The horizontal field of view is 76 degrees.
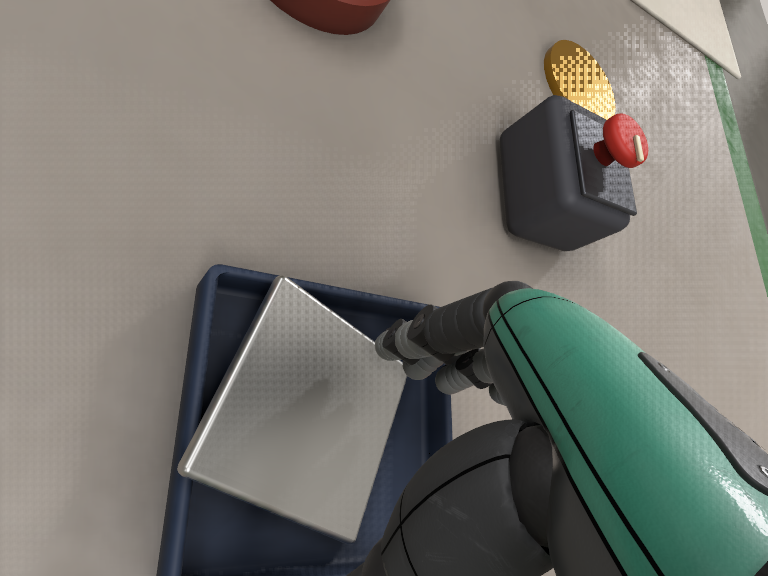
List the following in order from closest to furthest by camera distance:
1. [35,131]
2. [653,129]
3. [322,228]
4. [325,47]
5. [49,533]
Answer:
[49,533] < [35,131] < [322,228] < [325,47] < [653,129]

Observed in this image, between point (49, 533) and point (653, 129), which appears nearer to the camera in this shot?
point (49, 533)

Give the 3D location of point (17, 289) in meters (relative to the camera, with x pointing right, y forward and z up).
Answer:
(-0.145, 0.196, -0.001)

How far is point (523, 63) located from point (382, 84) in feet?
0.551

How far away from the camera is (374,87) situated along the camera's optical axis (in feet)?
1.083

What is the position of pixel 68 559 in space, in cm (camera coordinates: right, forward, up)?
(-11.5, 18.1, -9.9)

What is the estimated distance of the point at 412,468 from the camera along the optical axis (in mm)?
255

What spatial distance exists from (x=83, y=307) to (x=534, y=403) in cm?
18.9

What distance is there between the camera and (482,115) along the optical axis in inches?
15.04

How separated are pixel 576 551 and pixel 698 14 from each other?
848 mm

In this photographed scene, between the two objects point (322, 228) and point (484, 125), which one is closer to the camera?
point (322, 228)

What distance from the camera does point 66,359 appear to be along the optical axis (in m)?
0.198

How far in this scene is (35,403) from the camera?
0.189m

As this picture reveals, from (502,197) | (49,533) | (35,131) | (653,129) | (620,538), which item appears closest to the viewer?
(620,538)

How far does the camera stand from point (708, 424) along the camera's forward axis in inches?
3.28

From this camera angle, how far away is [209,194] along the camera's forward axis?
249 millimetres

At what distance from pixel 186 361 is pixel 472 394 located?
6.54 inches

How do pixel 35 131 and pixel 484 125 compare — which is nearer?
pixel 35 131

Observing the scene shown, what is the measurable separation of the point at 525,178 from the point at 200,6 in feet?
0.743

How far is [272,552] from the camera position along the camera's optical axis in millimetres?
210

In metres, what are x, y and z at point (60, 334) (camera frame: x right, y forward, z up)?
(-0.130, 0.199, -0.019)

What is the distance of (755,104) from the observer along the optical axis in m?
3.361

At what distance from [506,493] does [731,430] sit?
0.132 feet
